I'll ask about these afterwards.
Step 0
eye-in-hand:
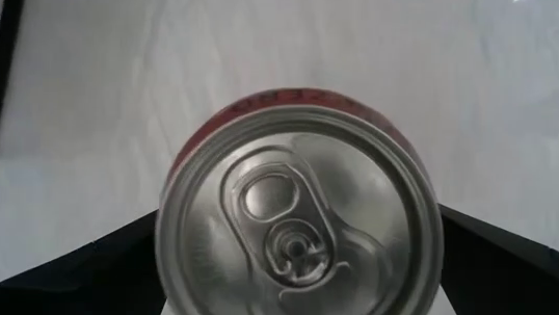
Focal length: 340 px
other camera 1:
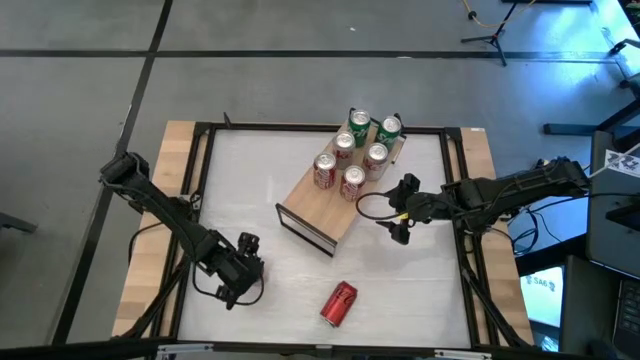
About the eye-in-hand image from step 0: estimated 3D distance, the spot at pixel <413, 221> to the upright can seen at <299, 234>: 1.0 in.
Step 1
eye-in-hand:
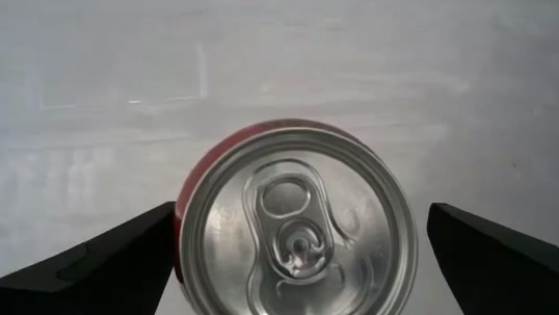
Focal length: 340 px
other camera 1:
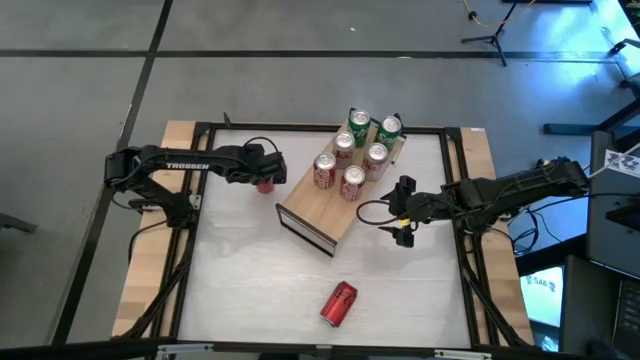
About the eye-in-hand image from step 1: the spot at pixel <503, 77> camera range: 8.7 in.
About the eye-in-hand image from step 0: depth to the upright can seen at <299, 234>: 2.9 in.
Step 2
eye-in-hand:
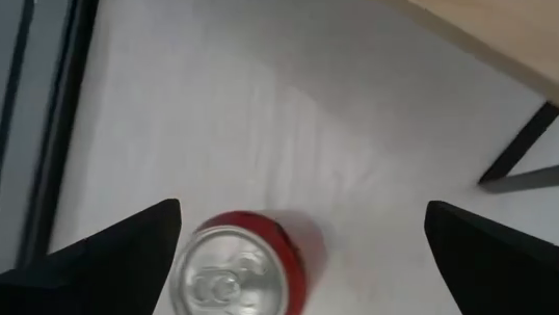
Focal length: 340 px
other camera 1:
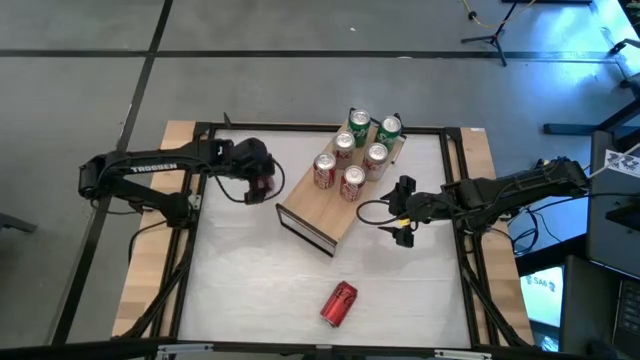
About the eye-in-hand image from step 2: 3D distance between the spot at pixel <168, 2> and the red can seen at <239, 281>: 10.9 in.
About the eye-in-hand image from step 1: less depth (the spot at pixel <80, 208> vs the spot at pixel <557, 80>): The spot at pixel <80, 208>.
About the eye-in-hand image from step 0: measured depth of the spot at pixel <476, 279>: 3.2 in.
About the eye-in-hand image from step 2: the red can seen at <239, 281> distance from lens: 5.6 in.
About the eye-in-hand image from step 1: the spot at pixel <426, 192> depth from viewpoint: 8.3 in.
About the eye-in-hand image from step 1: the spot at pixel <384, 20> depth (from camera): 8.5 in.
